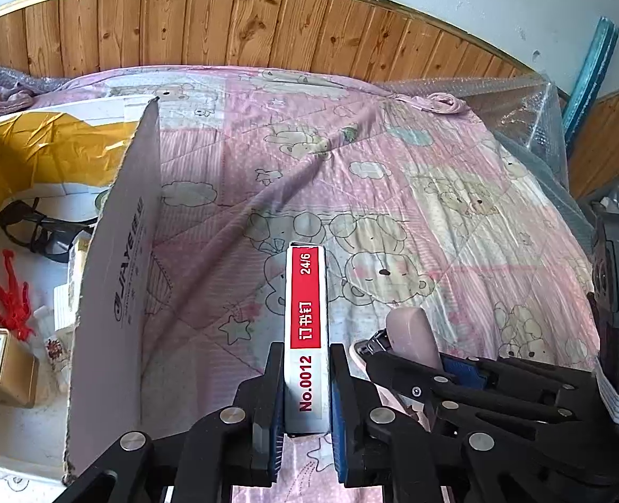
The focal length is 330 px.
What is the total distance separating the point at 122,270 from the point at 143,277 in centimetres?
6.4

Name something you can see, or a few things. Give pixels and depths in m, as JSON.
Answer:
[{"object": "cardboard box", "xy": [121, 280], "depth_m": 0.180}, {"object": "staple box", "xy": [306, 333], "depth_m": 0.106}]

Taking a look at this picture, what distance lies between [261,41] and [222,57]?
86mm

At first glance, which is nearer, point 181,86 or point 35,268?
point 35,268

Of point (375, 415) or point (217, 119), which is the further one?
point (217, 119)

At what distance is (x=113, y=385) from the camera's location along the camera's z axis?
0.478ft

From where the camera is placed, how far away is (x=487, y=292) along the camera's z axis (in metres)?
0.352

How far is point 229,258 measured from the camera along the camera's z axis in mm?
306

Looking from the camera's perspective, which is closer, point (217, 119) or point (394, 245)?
point (394, 245)

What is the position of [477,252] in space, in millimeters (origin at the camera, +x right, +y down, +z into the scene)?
(228, -1, 399)

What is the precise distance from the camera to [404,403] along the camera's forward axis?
0.178 m

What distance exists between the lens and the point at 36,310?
0.696ft

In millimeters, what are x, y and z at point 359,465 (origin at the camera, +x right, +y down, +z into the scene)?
(12, 49, 63)

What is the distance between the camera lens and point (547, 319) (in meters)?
0.352

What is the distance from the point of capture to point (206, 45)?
54.3cm

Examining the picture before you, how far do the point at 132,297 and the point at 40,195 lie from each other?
0.769 feet

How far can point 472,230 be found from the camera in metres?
0.429

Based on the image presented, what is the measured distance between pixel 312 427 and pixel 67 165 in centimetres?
36.4
